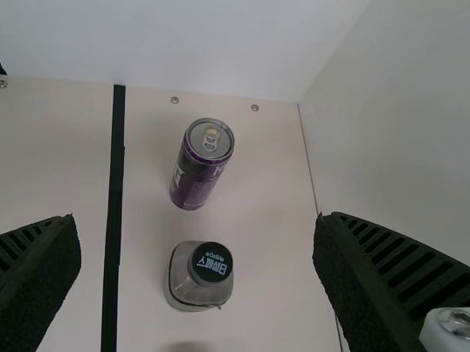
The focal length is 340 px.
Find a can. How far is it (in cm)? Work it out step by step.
Position in the image: (208, 142)
Edge pixels: (179, 154), (220, 174)
Size in the image = sqrt((220 - 179)**2 + (174 - 154)**2) = 46 px
Actual size ~ 5.2 cm
Depth = focal length * actual size / size in the image = 340 * 5.2 / 46 = 38.4 cm
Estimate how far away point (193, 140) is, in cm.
37.3
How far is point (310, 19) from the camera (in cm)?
46.4
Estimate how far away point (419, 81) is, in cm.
37.1
